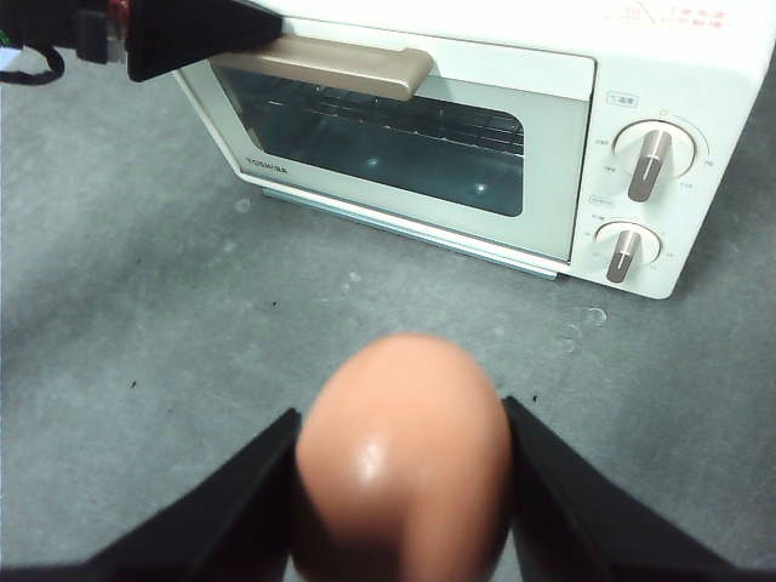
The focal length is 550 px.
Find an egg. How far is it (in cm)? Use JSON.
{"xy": [405, 441], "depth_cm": 8.7}
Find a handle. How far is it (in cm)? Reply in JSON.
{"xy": [352, 67], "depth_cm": 27.9}
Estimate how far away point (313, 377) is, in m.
0.40
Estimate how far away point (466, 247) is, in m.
0.41
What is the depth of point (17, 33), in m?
0.25
